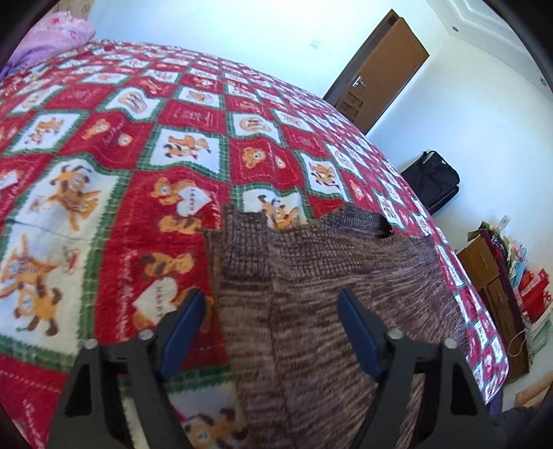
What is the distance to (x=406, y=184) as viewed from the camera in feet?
2.230

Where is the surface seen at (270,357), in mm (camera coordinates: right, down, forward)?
(0, 62, 95)

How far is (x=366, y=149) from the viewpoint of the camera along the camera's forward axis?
0.642 metres

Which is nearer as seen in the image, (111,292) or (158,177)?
(111,292)

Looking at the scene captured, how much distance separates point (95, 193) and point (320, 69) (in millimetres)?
2369

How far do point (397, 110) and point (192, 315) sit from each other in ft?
10.023

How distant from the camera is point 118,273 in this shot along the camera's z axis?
99 mm

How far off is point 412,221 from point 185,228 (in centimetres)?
50.3

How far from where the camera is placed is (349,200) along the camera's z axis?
11.16 inches

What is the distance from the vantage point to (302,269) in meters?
0.145

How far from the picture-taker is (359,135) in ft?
2.392

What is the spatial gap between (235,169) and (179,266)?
0.127 meters

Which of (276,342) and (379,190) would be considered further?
(379,190)

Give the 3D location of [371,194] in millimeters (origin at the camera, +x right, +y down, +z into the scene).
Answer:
(190, -76, 359)

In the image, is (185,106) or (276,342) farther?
(185,106)

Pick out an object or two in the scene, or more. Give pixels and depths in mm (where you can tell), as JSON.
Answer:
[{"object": "brown knit sweater", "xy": [338, 276], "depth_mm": 158}, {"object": "black bag", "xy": [432, 179], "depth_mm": 1589}, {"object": "wooden cabinet", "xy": [497, 290]}, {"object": "pink blanket", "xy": [58, 34]}, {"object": "brown door", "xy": [380, 69], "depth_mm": 1545}]

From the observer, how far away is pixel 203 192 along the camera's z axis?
17.0 cm

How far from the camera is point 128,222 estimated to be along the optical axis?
0.121 m
